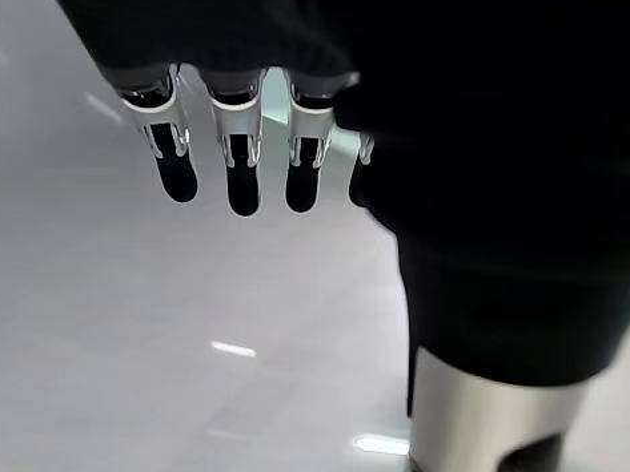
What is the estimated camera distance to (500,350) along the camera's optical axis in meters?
0.079

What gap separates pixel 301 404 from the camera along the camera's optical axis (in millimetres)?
753

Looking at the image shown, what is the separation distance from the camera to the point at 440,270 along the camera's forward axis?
0.077m

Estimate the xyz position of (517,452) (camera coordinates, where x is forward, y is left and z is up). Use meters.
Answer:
(0.129, -0.064, -0.069)

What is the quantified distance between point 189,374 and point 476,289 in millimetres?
767

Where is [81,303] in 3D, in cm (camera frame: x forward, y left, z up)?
(78.9, 45.6, -13.3)

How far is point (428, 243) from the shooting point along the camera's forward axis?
0.074 metres

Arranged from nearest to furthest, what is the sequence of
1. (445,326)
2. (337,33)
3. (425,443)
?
(337,33) → (445,326) → (425,443)

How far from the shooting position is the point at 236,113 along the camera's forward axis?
171 millimetres

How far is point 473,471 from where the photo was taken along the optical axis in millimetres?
135

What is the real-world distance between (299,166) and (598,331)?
144 mm

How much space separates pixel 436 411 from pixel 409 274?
3.03 inches

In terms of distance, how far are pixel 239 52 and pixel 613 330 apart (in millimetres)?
79

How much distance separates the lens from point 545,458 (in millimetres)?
130

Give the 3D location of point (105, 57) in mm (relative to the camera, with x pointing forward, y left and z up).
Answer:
(75, 36, 30)

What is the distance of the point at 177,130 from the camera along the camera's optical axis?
6.15 inches

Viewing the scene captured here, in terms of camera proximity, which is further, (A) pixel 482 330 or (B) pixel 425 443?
(B) pixel 425 443

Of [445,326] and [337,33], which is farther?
[445,326]

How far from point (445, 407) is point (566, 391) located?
0.188 ft

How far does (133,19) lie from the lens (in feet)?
0.219

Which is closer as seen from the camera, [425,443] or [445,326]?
[445,326]

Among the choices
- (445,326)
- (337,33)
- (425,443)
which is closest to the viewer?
(337,33)
